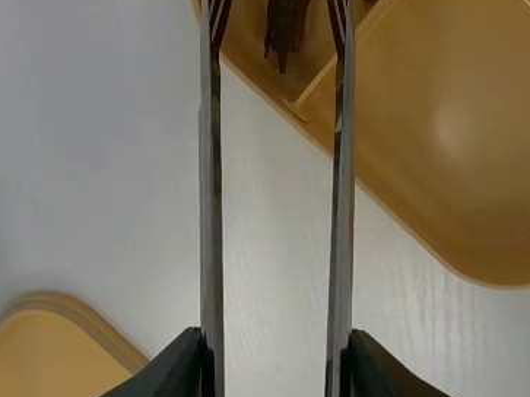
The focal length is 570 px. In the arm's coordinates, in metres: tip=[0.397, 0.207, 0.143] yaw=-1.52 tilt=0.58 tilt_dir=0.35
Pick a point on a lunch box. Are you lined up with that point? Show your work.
Lunch box: pixel (510, 104)
Spot straight below the gripper: (331, 222)
Offset right in the picture: about 0.075 m
Offset up in the picture: about 0.054 m
Picture right, in the arm's axes = (cos(yaw), sin(yaw)) = (cos(-1.52), sin(-1.52)) = (0.051, -0.999)
Picture up, in the arm's axes = (-sin(yaw), cos(yaw)) = (0.999, 0.051)
Move = offset right * picture right + offset up * picture up = 0.075 * (0.051, -0.999) + 0.054 * (0.999, 0.051) = (0.058, -0.072) m
Target = tip + move = (0.397, 0.207) + (0.058, -0.072) = (0.455, 0.135) m
Length of the move = sqrt(0.058^2 + (-0.072)^2) = 0.092 m
Lined up (within 0.02 m)? 0.092 >= 0.02, so no
